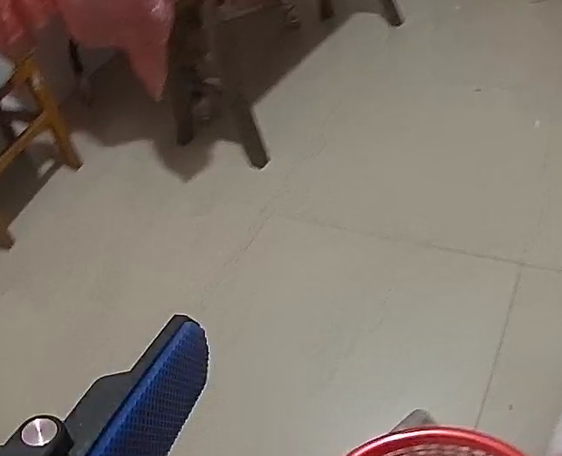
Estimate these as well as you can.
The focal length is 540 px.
Need depth of the point at <19, 8> from the camera.
A. 205 cm B. 132 cm C. 86 cm
=> B. 132 cm
The point at <147, 395> — depth?
A. 1 cm B. 9 cm C. 2 cm D. 5 cm
=> B. 9 cm
I need to know if the point at <19, 24> is closer than 300 cm to the camera.
A. Yes B. No
=> A. Yes
